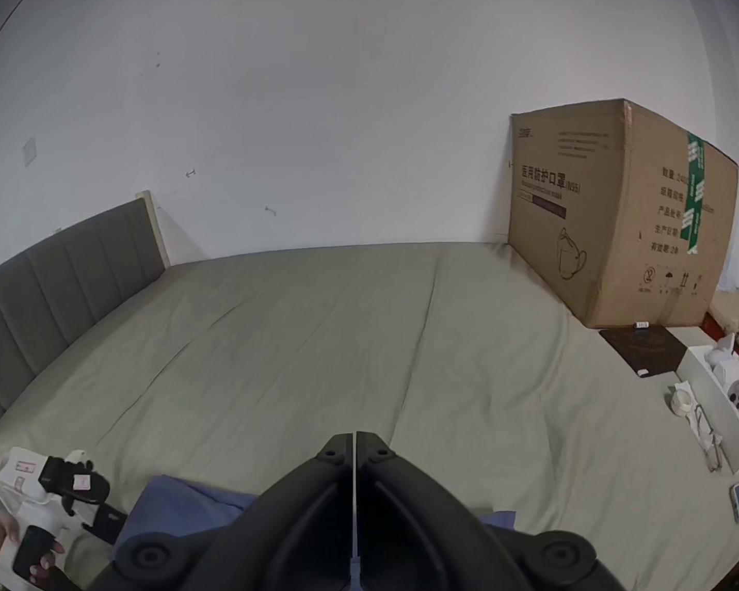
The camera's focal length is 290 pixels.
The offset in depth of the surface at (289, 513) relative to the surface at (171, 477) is -23 centimetres.
